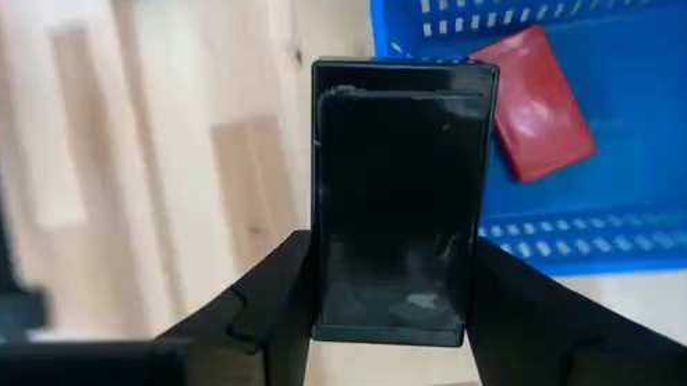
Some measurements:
So which is further, the flat black block at pixel (403, 213) or the red block at pixel (533, 99)? the red block
How far away does the point at (634, 128) sit from the point where this was shot? Round it. about 8 inches
What's the z-distance of the point at (356, 336) from the camera? Round it. about 4 inches
is the point at (369, 272) more distant from the lens than the point at (167, 204)
Write 1 for yes and 0 for no. 0
Distance of the point at (524, 52) from the lens? Round it. about 7 inches
